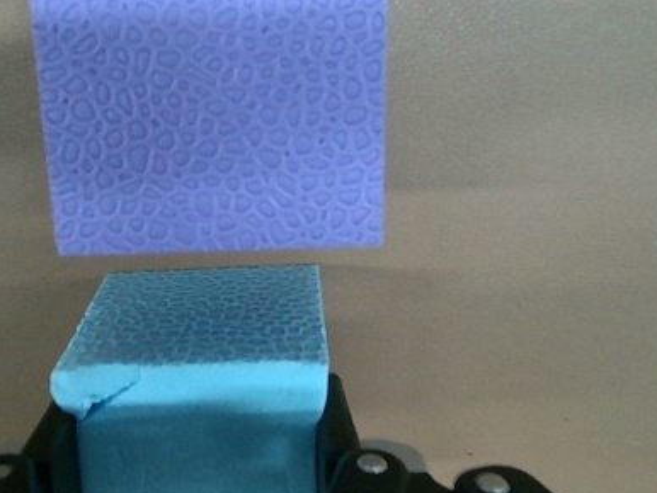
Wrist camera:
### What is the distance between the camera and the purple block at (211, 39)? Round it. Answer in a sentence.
The depth is 11 cm.

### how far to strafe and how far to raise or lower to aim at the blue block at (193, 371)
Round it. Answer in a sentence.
Go 0 cm to the left and 2 cm up.

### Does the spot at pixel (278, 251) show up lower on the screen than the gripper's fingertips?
No.

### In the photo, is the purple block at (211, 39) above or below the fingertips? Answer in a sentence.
In the photo, the purple block at (211, 39) is above the fingertips.

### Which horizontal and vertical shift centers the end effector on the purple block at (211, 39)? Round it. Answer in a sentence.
Shift 0 cm to the right and 9 cm up.

